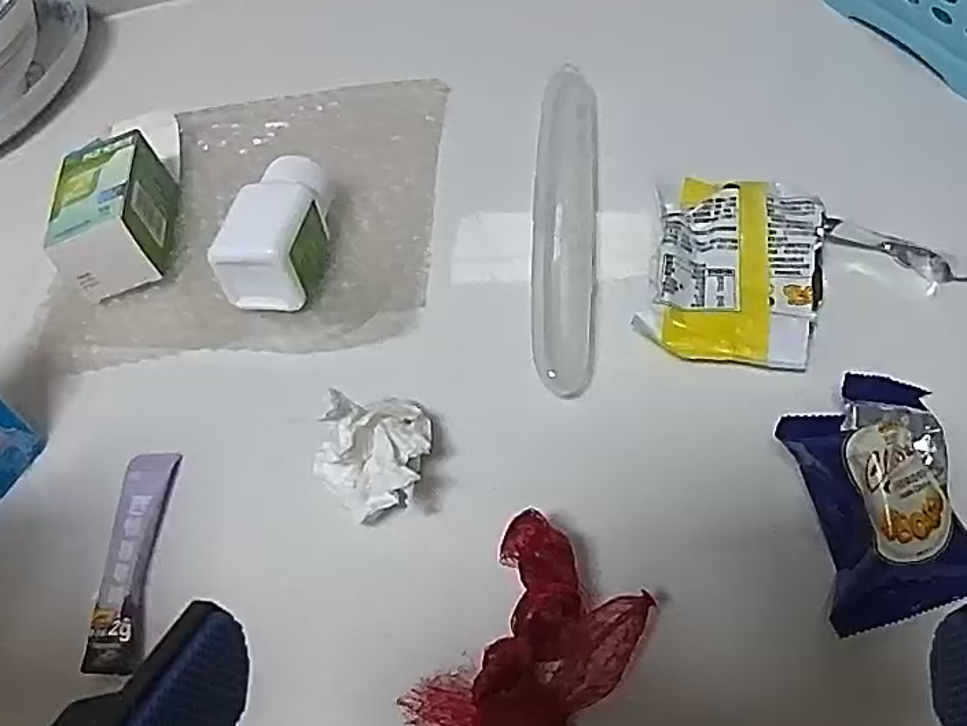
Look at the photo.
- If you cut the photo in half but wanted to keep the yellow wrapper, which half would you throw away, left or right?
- Left.
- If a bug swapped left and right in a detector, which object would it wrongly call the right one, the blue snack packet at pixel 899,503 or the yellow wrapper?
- The yellow wrapper.
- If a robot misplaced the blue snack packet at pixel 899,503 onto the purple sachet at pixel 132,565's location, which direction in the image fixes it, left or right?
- Right.
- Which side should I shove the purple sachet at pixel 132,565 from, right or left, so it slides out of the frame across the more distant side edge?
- Left.
